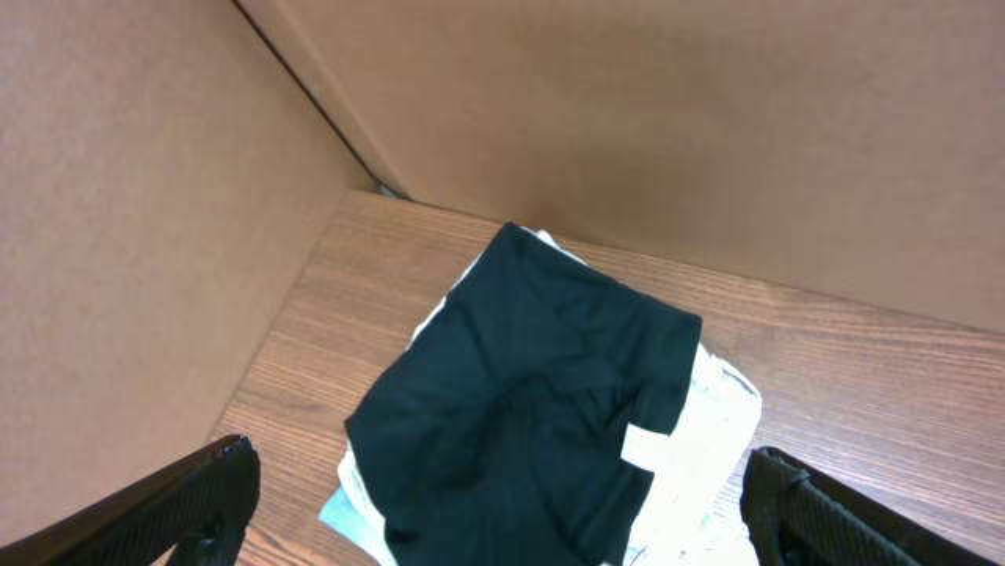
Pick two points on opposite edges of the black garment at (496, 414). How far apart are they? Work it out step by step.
True size ≈ 21.6 cm
Edge pixels: (395, 364), (648, 490)
Size in the image = √((648 - 395)² + (490 - 364)²) = 283 px
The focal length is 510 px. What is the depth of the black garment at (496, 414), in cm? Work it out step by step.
Distance from the camera = focal length × true size / size in the image = 510 × 21.6 / 283 = 38.9 cm
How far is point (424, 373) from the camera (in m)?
0.406
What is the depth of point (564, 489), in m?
0.362
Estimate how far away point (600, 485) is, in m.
0.365
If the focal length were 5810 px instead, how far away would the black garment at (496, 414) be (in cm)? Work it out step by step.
Distance from the camera = focal length × true size / size in the image = 5810 × 21.6 / 283 = 443.4 cm
